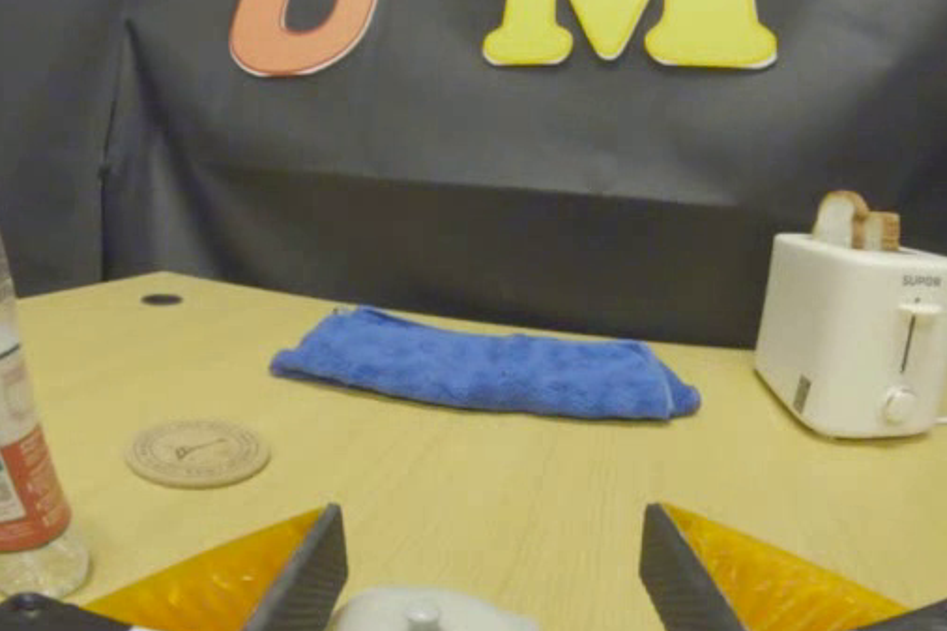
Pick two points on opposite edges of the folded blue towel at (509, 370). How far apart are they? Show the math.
Actual size ≈ 35.0 cm
Endpoints: (295, 343), (698, 395)
Size in the image = √((698 - 295)² + (395 - 343)²) = 406 px
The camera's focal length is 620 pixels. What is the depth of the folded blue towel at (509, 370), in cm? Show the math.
Depth = focal length × actual size / size in the image = 620 × 35.0 / 406 = 53.4 cm
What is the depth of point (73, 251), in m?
1.126
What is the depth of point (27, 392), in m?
0.179
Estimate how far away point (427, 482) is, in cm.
34.1
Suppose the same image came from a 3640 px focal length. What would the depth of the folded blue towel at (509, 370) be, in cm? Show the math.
Depth = focal length × actual size / size in the image = 3640 × 35.0 / 406 = 313.8 cm
